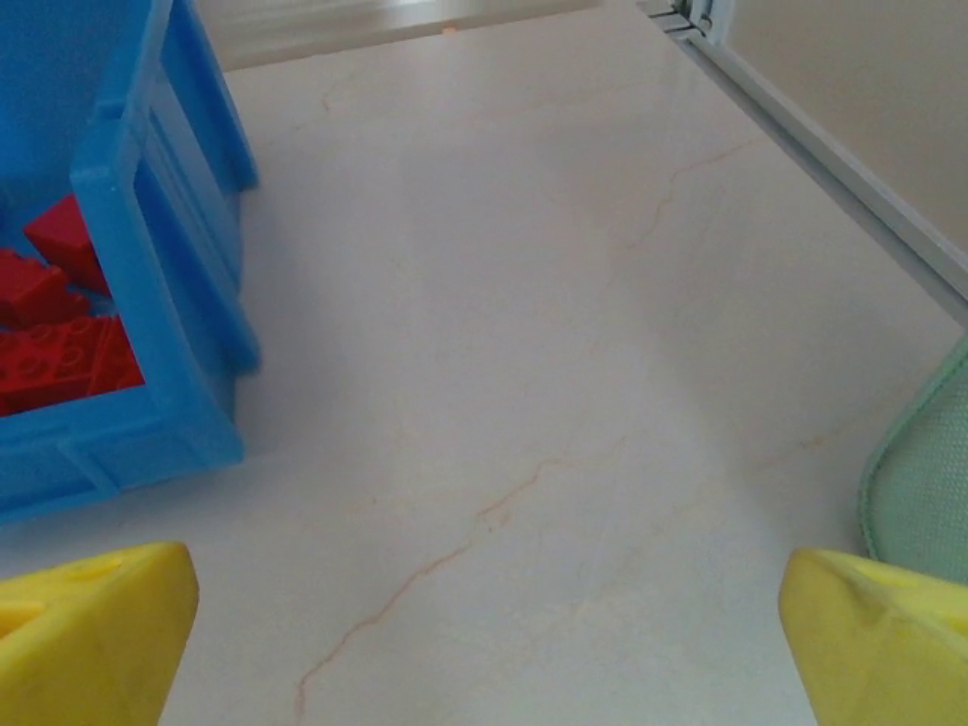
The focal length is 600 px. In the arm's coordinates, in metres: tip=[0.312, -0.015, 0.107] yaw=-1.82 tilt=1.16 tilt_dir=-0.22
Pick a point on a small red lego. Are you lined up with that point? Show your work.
Small red lego: at (58, 235)
Spot straight below the gripper: (508, 695)
Gap right in the image ≈ -0.196 m
Gap up in the image ≈ 0.175 m
Image right, in the arm's axes = (cos(yaw), sin(yaw)) = (cos(-1.82), sin(-1.82)) = (-0.247, -0.969)
Image up, in the arm's axes = (-sin(yaw), cos(yaw)) = (0.969, -0.247)
Move = gap right * image right + gap up * image up = -0.196 * (-0.247, -0.969) + 0.175 * (0.969, -0.247) = (0.218, 0.147) m
New position = tip + move = (0.312, -0.015) + (0.218, 0.147) = (0.530, 0.132) m
Length of the move = sqrt(0.218^2 + 0.147^2) = 0.263 m
Lined up (within 0.02 m)? 0.263 >= 0.02, so no
